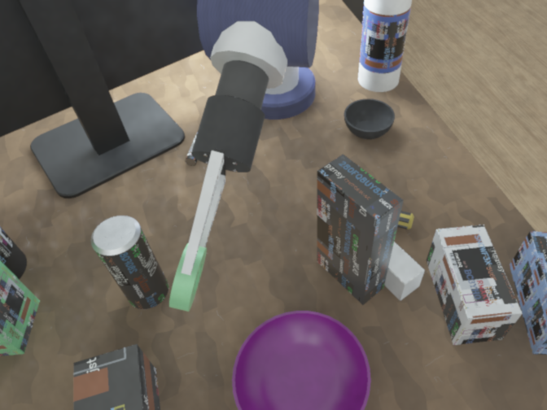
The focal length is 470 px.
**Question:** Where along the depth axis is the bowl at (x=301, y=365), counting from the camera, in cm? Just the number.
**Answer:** 54.0

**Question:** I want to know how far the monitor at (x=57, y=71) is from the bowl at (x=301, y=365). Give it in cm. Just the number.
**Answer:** 50.5

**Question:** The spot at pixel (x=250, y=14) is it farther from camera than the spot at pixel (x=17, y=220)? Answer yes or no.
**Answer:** No

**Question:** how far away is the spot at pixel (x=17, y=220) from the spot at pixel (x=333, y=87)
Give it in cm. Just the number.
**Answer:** 56.7

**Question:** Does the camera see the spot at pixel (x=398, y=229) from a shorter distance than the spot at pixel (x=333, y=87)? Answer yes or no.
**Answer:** Yes

